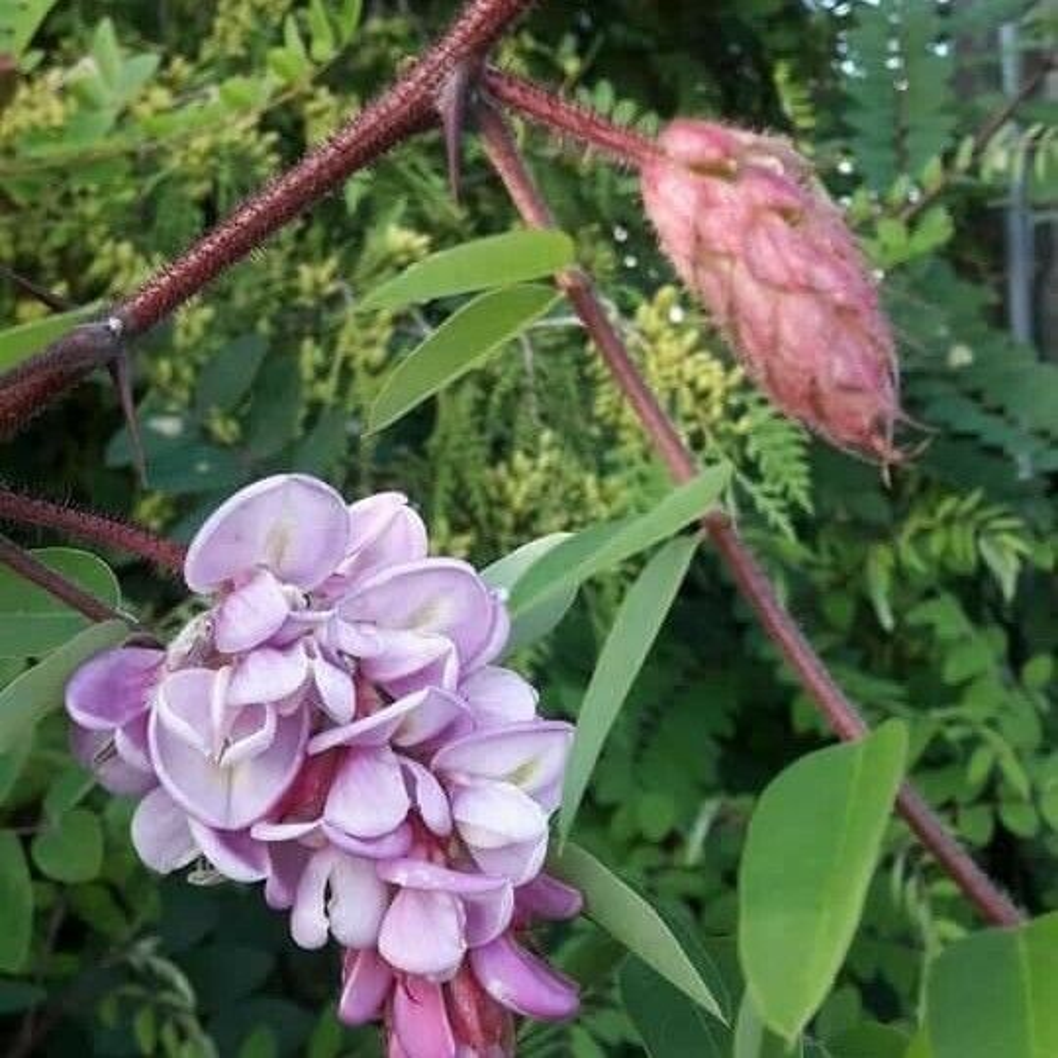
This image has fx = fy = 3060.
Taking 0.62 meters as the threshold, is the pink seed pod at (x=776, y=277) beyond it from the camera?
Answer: no
